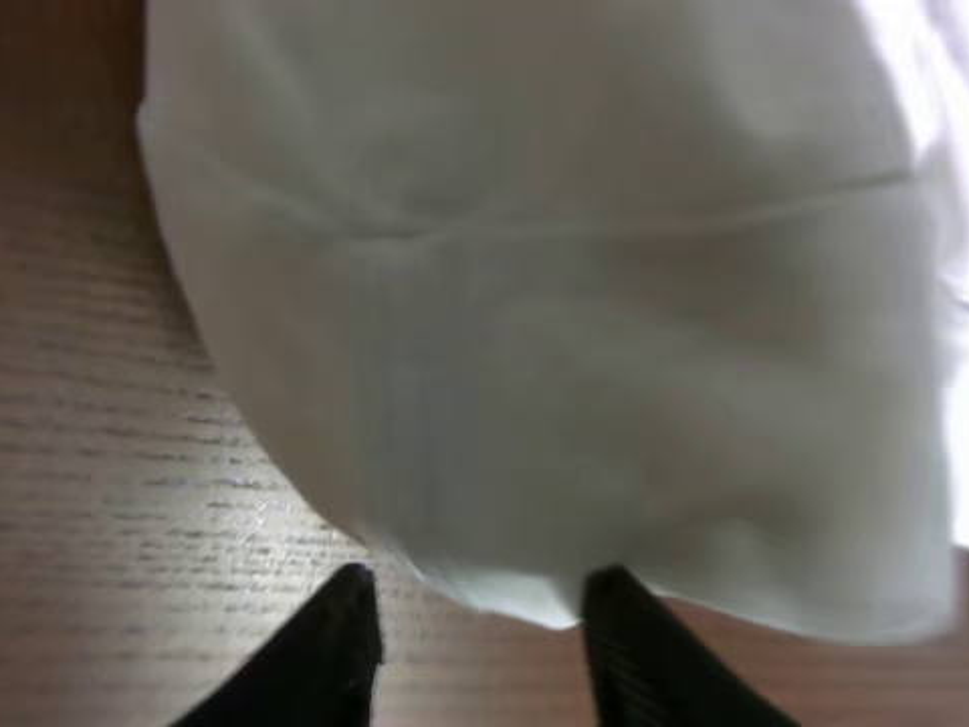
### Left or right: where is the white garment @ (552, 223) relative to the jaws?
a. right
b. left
a. right

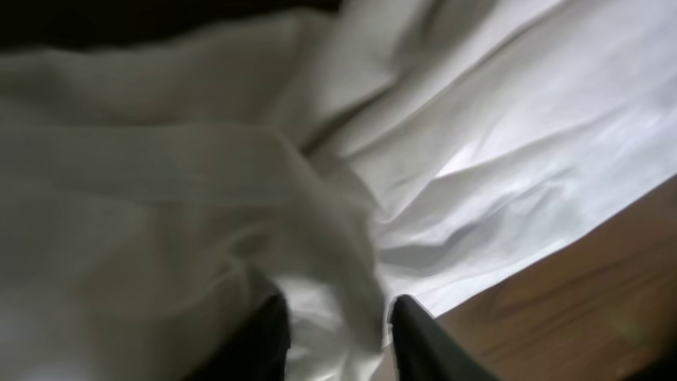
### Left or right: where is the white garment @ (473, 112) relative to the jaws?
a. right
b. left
a. right

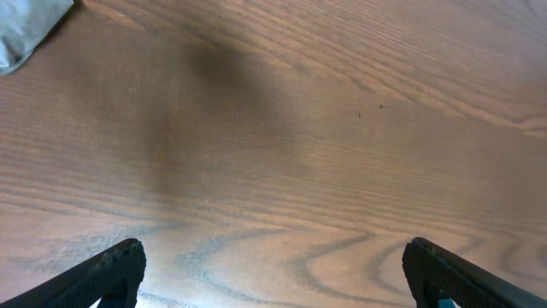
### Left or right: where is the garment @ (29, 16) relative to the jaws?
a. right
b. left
b. left

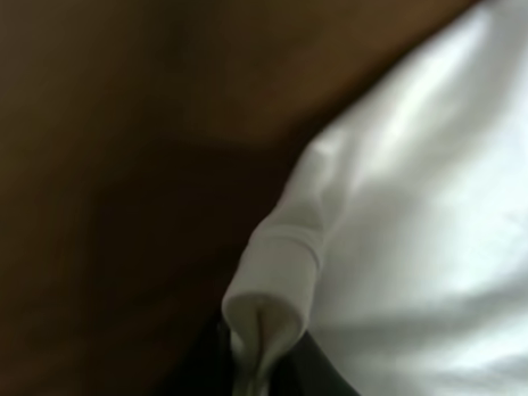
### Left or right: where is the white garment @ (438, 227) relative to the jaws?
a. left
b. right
b. right

